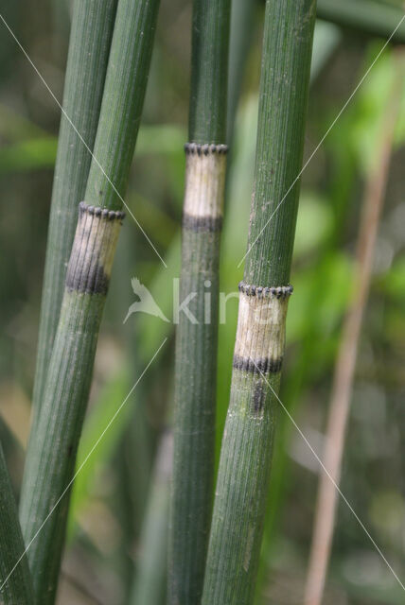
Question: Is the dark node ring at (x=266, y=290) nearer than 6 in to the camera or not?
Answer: No

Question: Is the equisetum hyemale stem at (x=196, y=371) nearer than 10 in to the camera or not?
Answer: Yes

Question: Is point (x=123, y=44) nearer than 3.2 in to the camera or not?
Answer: No

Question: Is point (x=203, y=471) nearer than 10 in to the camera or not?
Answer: Yes

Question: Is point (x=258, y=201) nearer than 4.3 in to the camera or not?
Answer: No

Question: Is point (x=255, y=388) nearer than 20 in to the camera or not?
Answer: Yes

